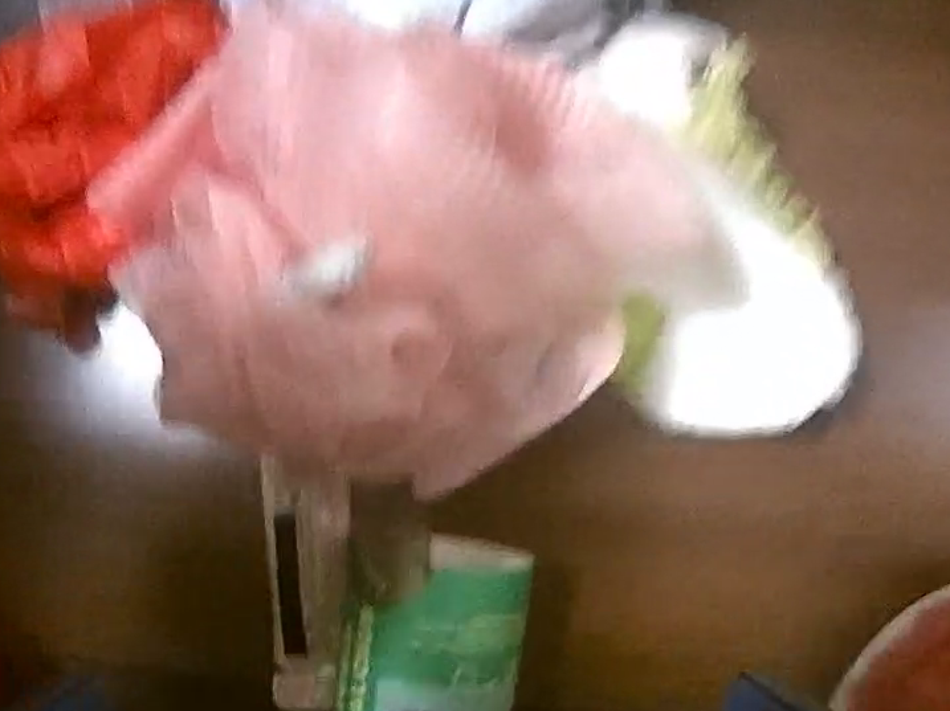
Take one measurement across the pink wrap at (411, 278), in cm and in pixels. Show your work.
Actual span ≈ 12.2 cm
Endpoints: (188, 87), (567, 411)
Span in pixels = sqrt((567 - 188)^2 + (411 - 87)^2) = 499 px
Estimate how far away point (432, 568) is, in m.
0.239
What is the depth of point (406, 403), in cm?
21.4
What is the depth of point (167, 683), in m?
0.302
